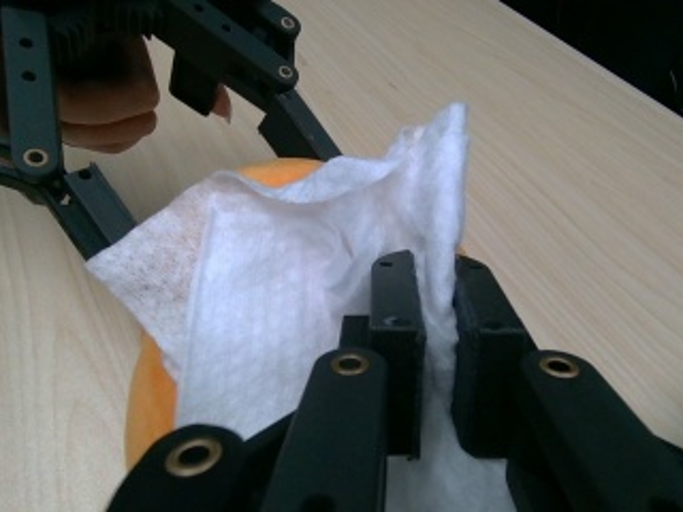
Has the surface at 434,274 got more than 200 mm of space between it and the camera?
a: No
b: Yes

a: No

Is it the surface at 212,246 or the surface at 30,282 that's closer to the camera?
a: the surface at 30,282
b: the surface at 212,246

b: the surface at 212,246

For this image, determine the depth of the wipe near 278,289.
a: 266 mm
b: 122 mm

b: 122 mm

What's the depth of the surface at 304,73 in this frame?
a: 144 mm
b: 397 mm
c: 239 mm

b: 397 mm

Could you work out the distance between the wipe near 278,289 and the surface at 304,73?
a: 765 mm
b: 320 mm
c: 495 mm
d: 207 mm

b: 320 mm

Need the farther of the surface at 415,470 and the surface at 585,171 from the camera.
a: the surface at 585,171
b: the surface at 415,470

a: the surface at 585,171

